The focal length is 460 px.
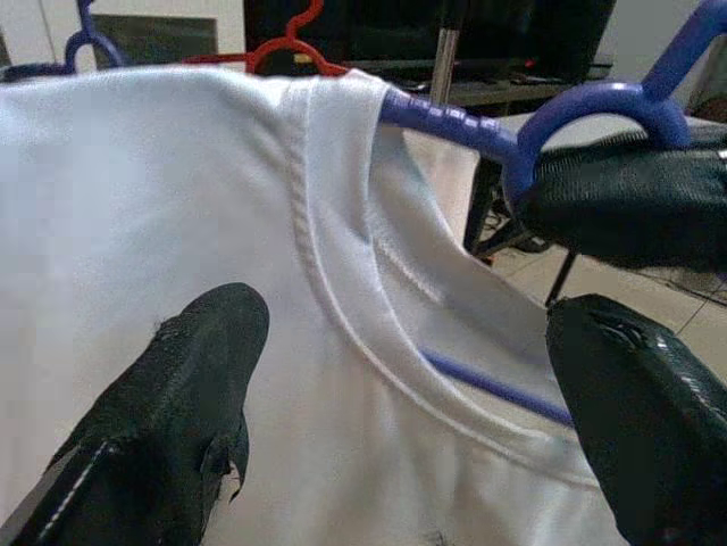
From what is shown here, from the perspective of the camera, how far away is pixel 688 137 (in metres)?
0.101

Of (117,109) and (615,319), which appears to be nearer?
(615,319)

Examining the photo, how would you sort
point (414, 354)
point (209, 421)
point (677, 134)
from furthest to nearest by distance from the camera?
1. point (414, 354)
2. point (677, 134)
3. point (209, 421)

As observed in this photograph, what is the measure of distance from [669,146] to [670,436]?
0.224 ft

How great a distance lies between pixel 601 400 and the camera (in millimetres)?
78

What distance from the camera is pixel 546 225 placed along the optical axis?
10.9 centimetres

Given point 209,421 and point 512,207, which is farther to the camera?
point 512,207

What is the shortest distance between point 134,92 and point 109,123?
0.041ft

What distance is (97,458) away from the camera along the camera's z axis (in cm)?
5.6

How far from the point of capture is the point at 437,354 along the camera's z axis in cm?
15.1

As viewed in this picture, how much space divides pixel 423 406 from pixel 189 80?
0.121 m

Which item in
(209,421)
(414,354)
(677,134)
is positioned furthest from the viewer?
(414,354)

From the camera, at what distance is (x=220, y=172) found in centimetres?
13.0

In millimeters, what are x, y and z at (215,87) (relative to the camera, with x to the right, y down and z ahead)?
(-40, -48, 120)

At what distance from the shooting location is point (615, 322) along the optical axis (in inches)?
3.20

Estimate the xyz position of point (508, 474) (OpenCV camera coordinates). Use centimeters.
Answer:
(5.1, 7.4, 16.7)

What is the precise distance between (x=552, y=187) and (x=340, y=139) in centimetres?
5.4

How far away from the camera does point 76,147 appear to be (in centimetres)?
13.1

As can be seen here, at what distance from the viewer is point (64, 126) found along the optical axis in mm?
130

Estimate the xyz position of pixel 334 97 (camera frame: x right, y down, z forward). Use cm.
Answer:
(-0.9, -4.4, 11.7)

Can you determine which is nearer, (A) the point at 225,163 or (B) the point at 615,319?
(B) the point at 615,319

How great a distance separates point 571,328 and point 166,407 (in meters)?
0.074

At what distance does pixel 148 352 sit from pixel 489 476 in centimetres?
13.8
